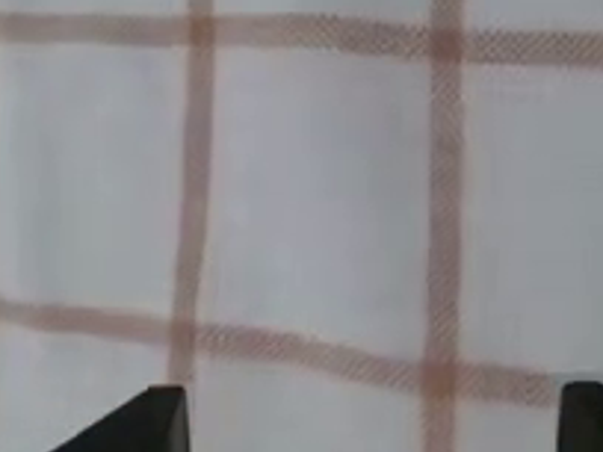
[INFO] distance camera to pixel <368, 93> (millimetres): 198
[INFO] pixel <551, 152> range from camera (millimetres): 187
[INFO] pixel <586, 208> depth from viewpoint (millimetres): 185
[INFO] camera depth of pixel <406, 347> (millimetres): 195
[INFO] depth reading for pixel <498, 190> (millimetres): 190
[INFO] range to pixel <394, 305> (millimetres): 196
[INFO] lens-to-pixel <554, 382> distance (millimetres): 185
